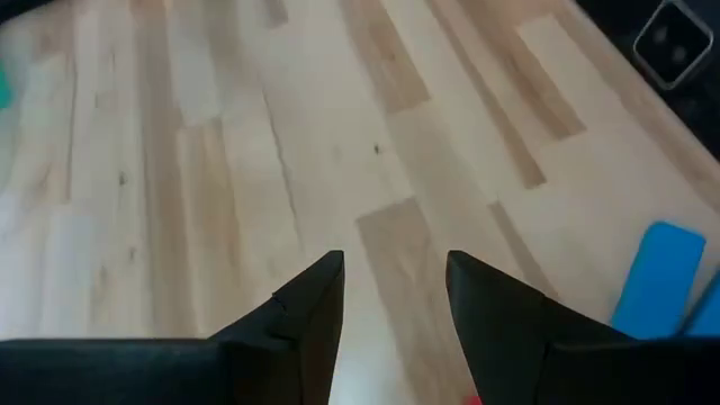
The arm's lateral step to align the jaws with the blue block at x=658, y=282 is 151 millimeters to the right.
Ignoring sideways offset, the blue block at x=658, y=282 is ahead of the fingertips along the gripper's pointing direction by 75 millimeters.
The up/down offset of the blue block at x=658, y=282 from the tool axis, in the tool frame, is 51 millimeters down.
